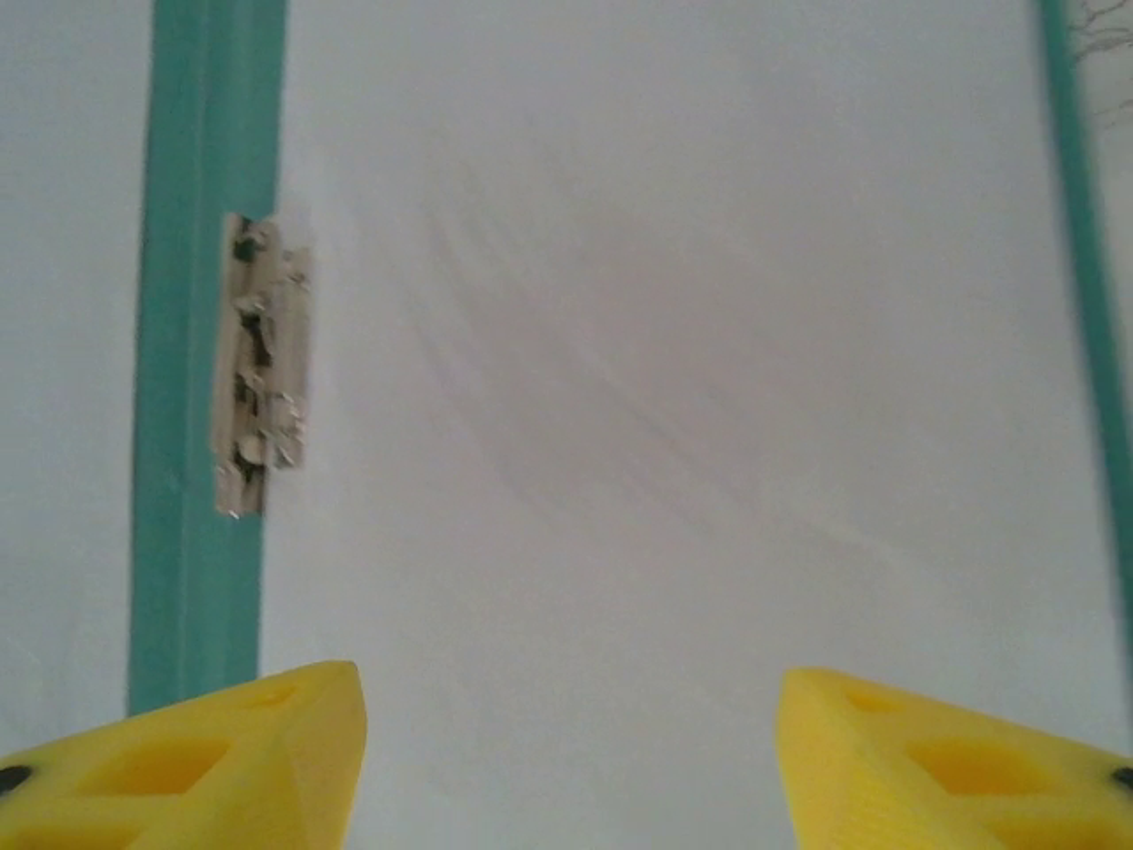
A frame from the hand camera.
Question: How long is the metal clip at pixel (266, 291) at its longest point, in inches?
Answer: 3.7 inches.

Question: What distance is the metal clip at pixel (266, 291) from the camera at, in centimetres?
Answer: 22.4 centimetres.

